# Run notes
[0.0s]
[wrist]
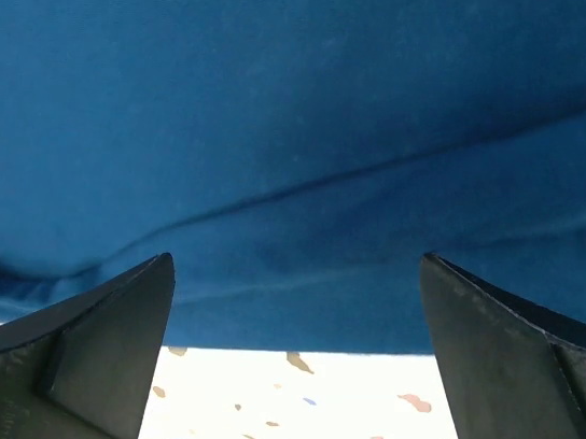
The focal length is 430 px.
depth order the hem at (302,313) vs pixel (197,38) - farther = The hem at (302,313).
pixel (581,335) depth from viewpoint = 7.7 cm.
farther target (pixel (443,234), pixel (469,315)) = Pixel (443,234).
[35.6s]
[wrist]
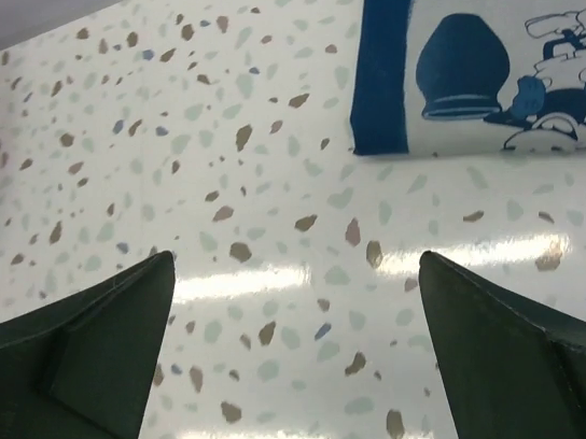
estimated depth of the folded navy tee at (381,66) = 30.0 cm.
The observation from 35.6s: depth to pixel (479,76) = 27.3 cm.
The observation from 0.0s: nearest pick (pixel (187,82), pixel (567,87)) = Pixel (567,87).
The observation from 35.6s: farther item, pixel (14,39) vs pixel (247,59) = Pixel (14,39).
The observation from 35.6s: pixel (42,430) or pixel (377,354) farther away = Pixel (377,354).
